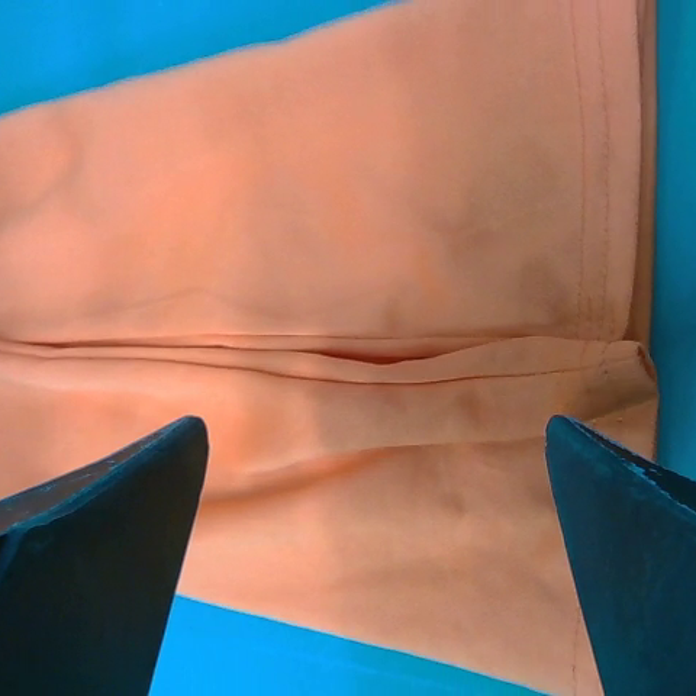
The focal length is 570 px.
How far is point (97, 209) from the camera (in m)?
0.25
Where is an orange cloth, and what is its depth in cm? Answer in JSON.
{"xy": [353, 242], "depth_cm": 19.4}
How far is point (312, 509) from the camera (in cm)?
21.2
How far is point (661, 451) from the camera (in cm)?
16.0
